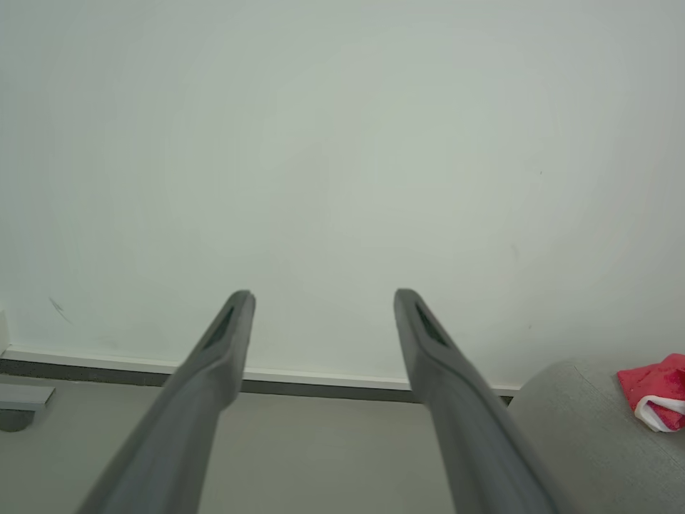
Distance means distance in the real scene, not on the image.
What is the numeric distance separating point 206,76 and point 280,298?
0.410 metres

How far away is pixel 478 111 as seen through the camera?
63.0cm

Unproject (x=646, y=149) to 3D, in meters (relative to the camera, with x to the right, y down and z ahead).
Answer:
(0.602, -0.213, 0.718)

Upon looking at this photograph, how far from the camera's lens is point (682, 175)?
0.757 m

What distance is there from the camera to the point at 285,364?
767mm

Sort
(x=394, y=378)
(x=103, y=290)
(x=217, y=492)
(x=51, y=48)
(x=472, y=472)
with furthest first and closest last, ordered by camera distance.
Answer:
(x=394, y=378) → (x=103, y=290) → (x=217, y=492) → (x=51, y=48) → (x=472, y=472)

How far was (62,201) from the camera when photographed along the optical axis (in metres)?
0.552

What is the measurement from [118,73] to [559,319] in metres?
1.026

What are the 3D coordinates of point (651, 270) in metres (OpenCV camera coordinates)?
(0.732, 0.032, 0.848)

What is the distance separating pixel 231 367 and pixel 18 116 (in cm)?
67.7

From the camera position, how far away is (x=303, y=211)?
25.19 inches

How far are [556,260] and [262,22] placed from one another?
73.6 cm

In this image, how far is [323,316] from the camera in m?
0.734

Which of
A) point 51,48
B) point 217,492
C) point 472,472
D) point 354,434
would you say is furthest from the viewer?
point 354,434

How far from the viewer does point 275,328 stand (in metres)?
0.724

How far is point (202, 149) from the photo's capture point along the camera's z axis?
0.568m

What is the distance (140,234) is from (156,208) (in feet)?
0.195

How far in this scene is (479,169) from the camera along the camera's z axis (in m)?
0.672

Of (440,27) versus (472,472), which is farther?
(440,27)

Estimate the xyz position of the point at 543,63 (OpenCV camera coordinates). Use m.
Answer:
(0.341, -0.330, 0.617)

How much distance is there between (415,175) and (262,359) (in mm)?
496

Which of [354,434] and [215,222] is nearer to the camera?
[215,222]

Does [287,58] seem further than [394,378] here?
No
